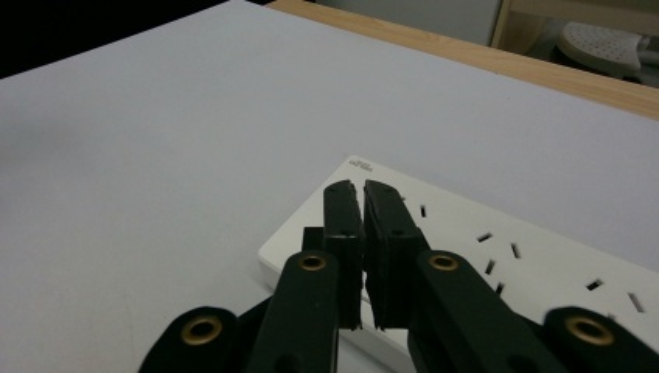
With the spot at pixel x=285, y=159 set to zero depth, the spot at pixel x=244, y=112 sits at 48 millimetres.
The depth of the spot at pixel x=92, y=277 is 181 millimetres.
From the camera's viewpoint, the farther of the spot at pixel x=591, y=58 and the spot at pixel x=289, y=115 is the spot at pixel x=591, y=58.
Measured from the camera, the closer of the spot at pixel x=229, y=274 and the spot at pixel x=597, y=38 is the spot at pixel x=229, y=274.
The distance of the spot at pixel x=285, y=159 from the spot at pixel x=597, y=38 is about 1857 millimetres.
